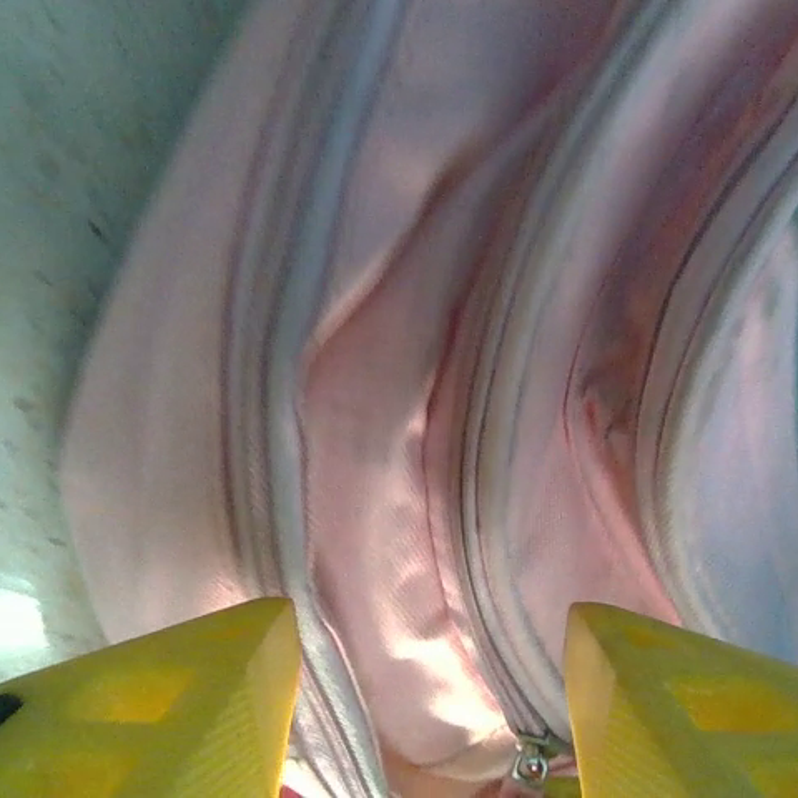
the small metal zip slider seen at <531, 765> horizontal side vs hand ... Right
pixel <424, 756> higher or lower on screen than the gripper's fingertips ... Lower
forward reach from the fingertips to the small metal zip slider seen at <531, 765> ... 29 millimetres
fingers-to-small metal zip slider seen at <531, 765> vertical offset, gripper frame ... Down by 74 millimetres
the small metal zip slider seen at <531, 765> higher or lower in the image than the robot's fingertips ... Lower
